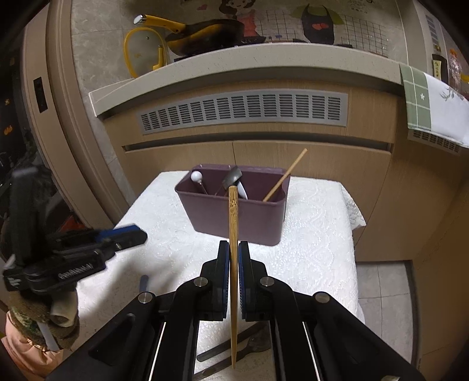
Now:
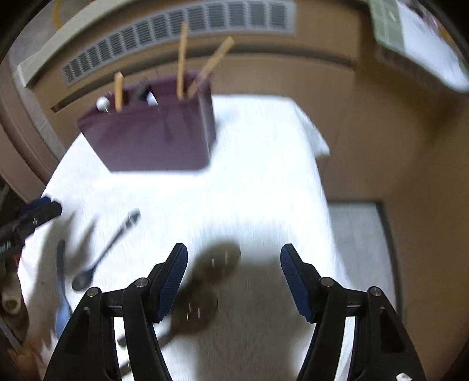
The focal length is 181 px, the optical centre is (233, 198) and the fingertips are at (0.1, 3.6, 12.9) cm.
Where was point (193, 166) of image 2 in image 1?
[269, 243]
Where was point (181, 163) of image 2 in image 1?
[259, 240]
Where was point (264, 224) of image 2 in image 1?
[315, 288]
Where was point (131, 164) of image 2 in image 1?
[216, 231]
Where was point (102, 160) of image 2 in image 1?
[190, 222]
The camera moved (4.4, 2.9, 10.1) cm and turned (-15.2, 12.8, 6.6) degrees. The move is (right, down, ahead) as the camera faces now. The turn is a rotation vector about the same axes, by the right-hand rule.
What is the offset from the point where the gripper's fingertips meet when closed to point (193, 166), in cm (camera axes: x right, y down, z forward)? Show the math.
Match in image 1: (269, 243)
Lens distortion: too large to triangulate
Depth by eye: about 21.3 cm
Right of the camera: about -4.9 cm
Down from the camera: about -4.0 cm
From the fingertips = (right, down, depth) - fingertips = (-4.9, -4.0, 21.3) - (0.1, 3.6, 12.9) = (-5.0, -7.6, 8.4) cm
Between the fingers? no
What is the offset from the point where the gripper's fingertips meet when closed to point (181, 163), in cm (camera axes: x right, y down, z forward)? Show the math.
Match in image 1: (259, 240)
Lens distortion: too large to triangulate
Depth by eye: about 20.9 cm
Right of the camera: about -6.4 cm
Down from the camera: about -4.3 cm
From the fingertips = (right, down, depth) - fingertips = (-6.4, -4.3, 20.9) - (0.1, 3.6, 12.9) = (-6.5, -7.9, 8.0) cm
Between the fingers? no
